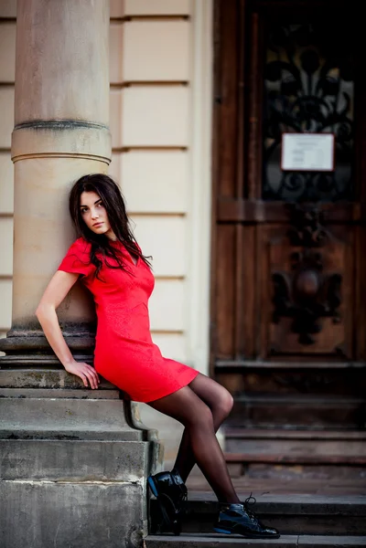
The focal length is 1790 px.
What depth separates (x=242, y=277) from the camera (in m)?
13.7

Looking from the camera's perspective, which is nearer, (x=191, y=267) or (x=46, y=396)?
(x=46, y=396)

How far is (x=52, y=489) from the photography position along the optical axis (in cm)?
905

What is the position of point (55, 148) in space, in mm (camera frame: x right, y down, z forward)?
(-684, -674, 9606)

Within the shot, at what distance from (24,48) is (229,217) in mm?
4166

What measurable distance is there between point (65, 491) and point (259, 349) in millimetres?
4828

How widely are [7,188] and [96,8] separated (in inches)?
152

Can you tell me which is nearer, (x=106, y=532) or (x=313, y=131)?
(x=106, y=532)

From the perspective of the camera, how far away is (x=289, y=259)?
13.8 meters

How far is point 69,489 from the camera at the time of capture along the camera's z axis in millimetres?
9047

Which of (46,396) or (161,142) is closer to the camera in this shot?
(46,396)

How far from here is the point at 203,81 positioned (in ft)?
43.9

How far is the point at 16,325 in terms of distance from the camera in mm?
9732

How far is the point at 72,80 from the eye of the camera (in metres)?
9.67

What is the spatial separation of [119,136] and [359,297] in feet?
7.27

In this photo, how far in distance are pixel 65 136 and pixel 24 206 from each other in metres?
0.45

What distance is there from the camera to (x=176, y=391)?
9207 mm

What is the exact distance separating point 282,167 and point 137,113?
1.30 metres

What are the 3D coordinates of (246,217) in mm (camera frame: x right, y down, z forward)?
(486, -430, 13707)

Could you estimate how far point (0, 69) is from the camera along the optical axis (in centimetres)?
1346

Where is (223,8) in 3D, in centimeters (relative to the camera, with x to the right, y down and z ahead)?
(31, -205, 1380)
